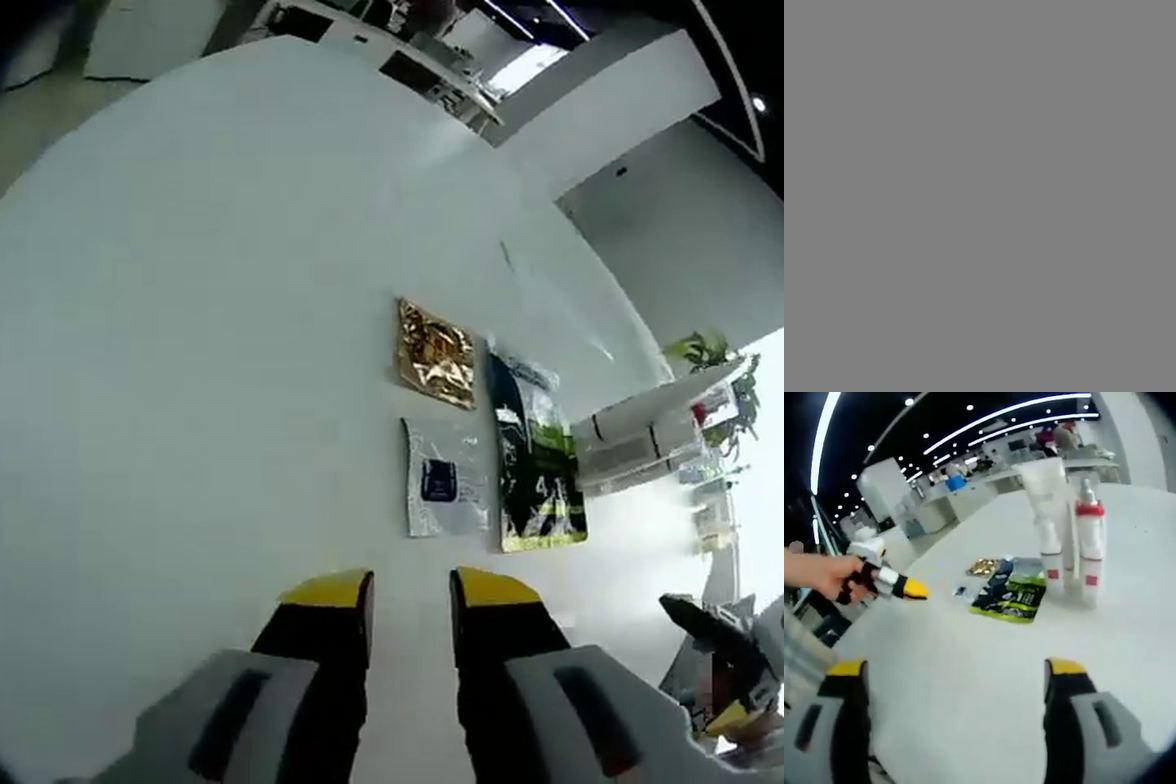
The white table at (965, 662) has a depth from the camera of 21 centimeters.
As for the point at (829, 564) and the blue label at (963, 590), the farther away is the blue label at (963, 590).
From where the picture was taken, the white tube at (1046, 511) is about 18 centimeters away.
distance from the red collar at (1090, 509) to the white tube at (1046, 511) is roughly 6 centimeters
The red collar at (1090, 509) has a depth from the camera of 14 centimeters.
